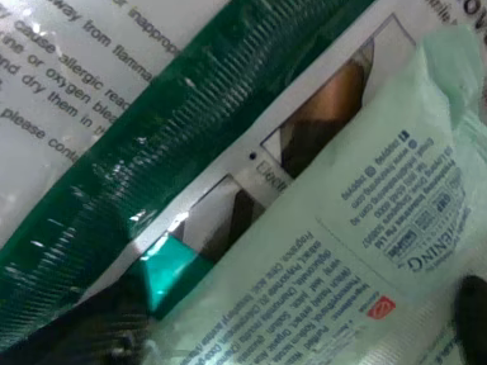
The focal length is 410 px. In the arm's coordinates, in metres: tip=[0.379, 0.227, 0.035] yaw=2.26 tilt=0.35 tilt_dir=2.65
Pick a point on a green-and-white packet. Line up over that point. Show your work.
Green-and-white packet: pixel (388, 223)
Going straight down, the gripper lands at: (293, 298)
Gap right in the picture: about 0.015 m
Gap up in the picture: about 0.024 m
Picture right, in the arm's axes = (cos(yaw), sin(yaw)) = (cos(2.26), sin(2.26)) = (-0.636, 0.772)
Picture up, in the arm's axes = (-sin(yaw), cos(yaw)) = (-0.772, -0.636)
Move = gap right * picture right + gap up * picture up = 0.015 * (-0.636, 0.772) + 0.024 * (-0.772, -0.636) = (-0.028, -0.004) m
Target = tip + move = (0.379, 0.227) + (-0.028, -0.004) = (0.351, 0.223) m
Length of the move = sqrt((-0.028)^2 + (-0.004)^2) = 0.028 m
Lined up before moving (within 0.02 m)? 0.028 >= 0.02, so no
